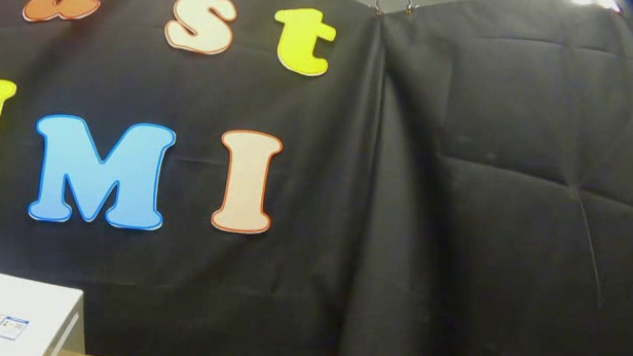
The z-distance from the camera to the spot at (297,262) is 86 centimeters.
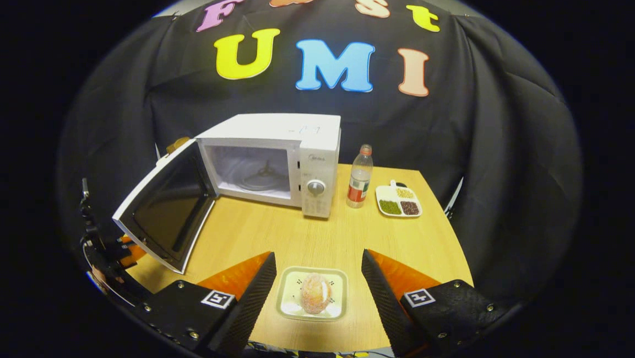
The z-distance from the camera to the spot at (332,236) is 43 centimeters.
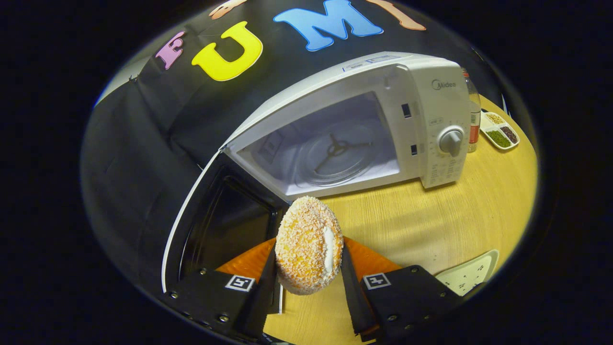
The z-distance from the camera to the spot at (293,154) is 45 centimeters.
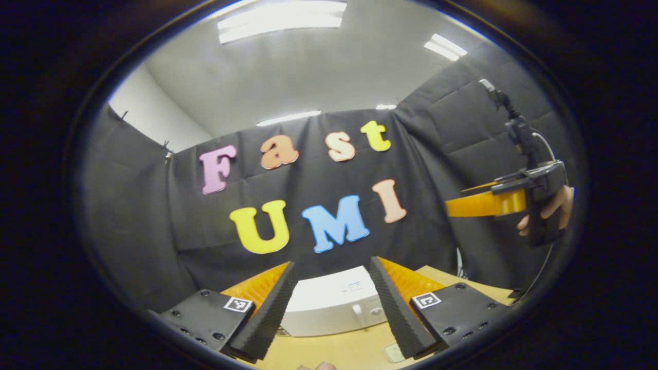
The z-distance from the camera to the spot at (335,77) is 208 centimeters.
